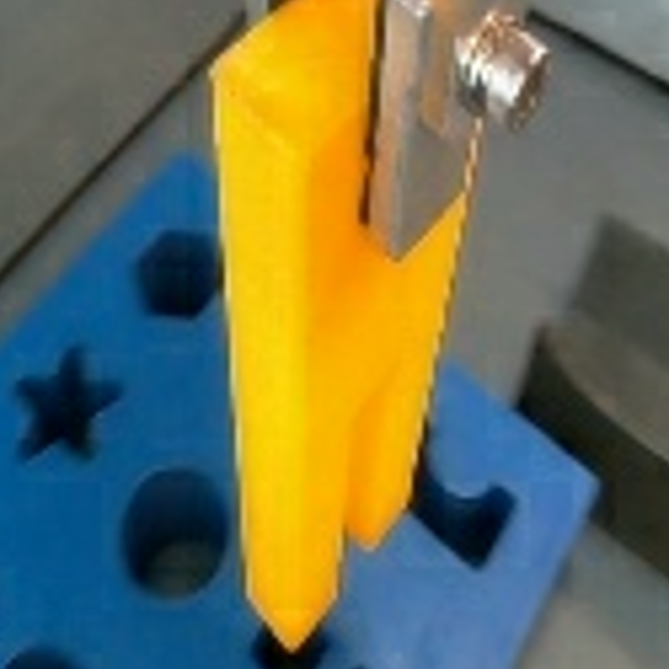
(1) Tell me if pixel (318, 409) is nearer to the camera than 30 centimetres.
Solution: Yes.
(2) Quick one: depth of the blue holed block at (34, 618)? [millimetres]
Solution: 303 millimetres.
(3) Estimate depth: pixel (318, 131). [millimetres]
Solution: 127 millimetres.
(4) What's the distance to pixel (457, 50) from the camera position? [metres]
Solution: 0.116 metres.
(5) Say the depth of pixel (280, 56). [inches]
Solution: 5.2 inches.
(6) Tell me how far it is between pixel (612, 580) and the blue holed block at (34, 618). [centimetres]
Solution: 24.4 centimetres.
